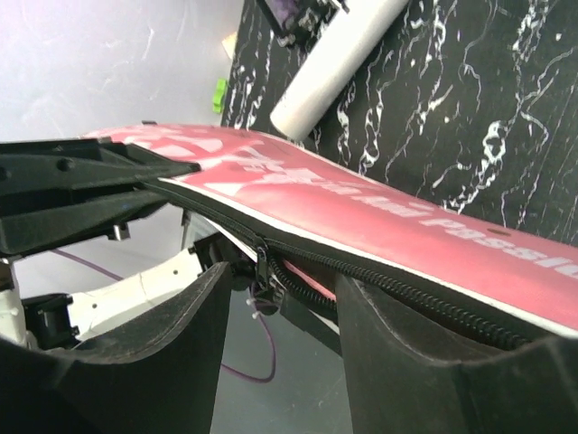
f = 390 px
Is the sign of range_to(the zip at (444, 312)) minus range_to(the white tube) positive or negative? negative
If this photo were placed immediately to the left of another photo, would the zip at (444, 312) be closer to the join than to this photo's outer edge? yes
Which way should the wrist camera pan, left or right, to push the zip at (444, 312) out of the image soonest? left
Which direction should the zip at (444, 312) be pushed, away from the camera or toward the camera, so it ends up the same distance from the lens as the white tube? away from the camera
